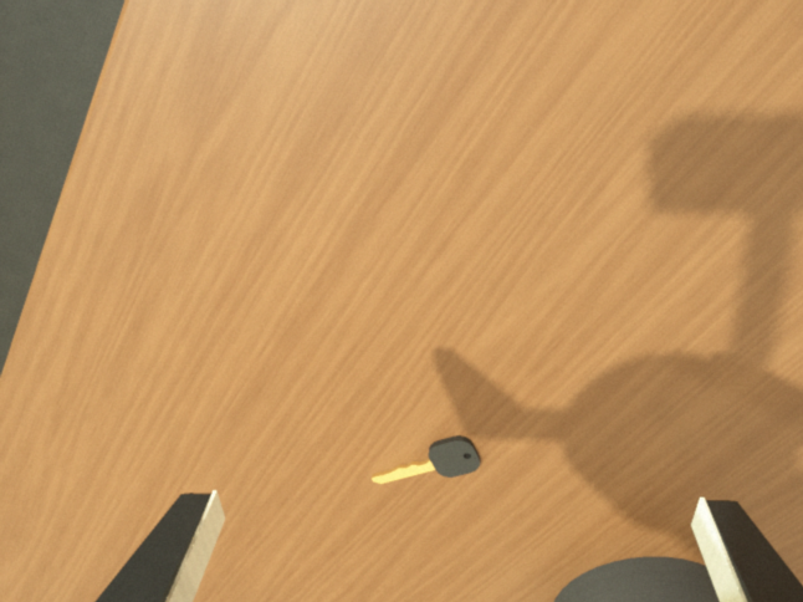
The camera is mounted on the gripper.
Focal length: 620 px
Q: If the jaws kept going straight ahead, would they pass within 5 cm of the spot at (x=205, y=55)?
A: Nope.
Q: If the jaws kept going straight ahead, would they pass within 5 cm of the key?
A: Nope.
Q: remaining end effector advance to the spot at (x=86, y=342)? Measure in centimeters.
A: 13 cm.
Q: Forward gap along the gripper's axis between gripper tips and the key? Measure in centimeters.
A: 13 cm.
